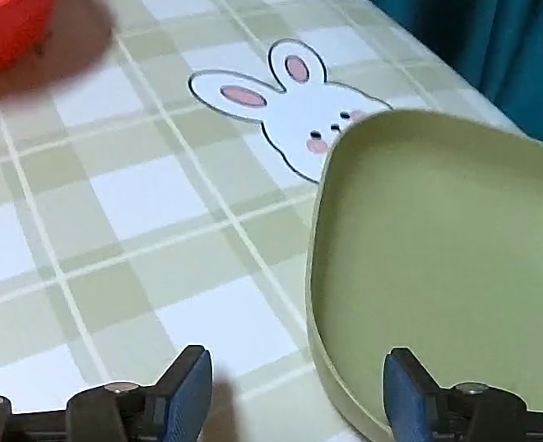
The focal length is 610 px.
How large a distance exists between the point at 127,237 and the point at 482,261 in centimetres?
12.3

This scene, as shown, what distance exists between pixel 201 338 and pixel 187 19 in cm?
18.7

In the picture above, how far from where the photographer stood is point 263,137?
0.256 m

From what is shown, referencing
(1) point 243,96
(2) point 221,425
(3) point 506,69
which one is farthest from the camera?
(3) point 506,69

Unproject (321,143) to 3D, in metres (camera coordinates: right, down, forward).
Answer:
(0.021, -0.032, 0.259)

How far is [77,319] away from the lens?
7.19 inches

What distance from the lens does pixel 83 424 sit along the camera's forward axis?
88 mm

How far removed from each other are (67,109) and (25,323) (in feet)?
0.335

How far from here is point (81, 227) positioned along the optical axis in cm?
20.6

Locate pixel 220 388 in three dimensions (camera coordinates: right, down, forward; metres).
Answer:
(-0.015, 0.049, 0.176)

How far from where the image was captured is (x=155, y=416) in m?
0.096

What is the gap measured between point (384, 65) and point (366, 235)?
144mm

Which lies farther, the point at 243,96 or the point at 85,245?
the point at 243,96

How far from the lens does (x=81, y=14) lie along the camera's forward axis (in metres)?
0.296

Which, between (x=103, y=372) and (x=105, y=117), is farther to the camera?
(x=105, y=117)

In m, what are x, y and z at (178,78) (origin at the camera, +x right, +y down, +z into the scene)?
(-0.042, -0.064, 0.272)

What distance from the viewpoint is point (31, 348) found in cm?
17.3

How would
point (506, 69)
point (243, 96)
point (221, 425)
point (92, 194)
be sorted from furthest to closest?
point (506, 69)
point (243, 96)
point (92, 194)
point (221, 425)

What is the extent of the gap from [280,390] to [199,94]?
14.1 cm

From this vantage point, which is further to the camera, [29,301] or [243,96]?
[243,96]

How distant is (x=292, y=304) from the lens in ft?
0.656

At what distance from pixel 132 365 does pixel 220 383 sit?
0.026 meters

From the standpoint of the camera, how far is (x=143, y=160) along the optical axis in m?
0.233
